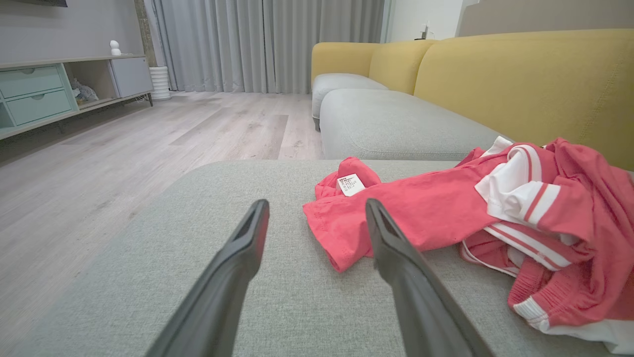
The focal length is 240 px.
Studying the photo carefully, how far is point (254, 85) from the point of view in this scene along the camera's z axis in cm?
353.6

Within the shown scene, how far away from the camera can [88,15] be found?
205.2 centimetres

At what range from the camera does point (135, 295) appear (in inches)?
8.34

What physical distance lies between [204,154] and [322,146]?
0.740 metres

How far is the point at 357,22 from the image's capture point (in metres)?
3.228

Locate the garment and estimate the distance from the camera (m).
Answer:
(446, 213), 0.240 m

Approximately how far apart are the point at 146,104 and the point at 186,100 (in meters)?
0.439

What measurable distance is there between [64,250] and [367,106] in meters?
1.200

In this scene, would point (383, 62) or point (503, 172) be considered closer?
point (503, 172)

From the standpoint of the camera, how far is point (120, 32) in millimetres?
2440

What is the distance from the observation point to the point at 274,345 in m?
0.178

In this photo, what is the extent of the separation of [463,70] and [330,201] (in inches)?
46.65

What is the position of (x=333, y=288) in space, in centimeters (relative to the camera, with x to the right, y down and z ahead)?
(1.4, 9.0, 21.7)

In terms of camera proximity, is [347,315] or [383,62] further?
[383,62]

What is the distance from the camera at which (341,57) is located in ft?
8.908

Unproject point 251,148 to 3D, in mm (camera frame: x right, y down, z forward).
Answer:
(-421, -265, 1559)

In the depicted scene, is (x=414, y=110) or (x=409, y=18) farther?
(x=409, y=18)

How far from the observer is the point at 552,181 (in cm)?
22.4
